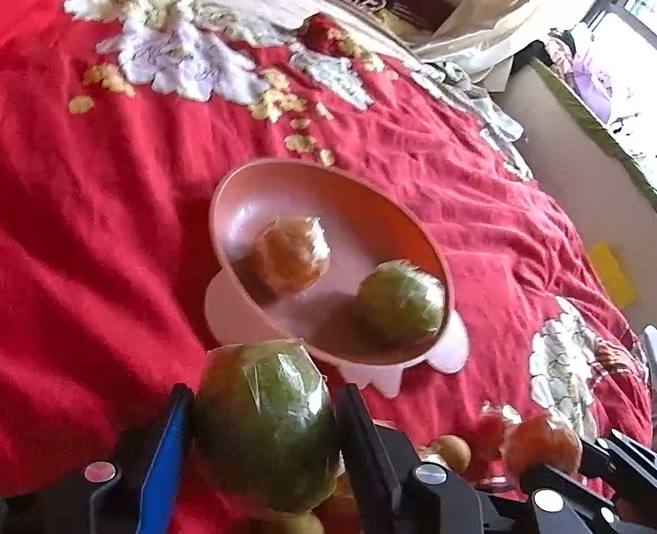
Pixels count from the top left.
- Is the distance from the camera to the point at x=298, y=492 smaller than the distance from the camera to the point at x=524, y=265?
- yep
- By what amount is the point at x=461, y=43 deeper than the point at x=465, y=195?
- Looks like 108.0 cm.
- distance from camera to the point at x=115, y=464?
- About 7.0 cm from the camera.
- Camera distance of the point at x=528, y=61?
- Approximately 169.8 cm.
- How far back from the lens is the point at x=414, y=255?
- About 27.1 cm.
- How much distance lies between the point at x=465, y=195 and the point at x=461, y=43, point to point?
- Best guess: 145.4 cm.
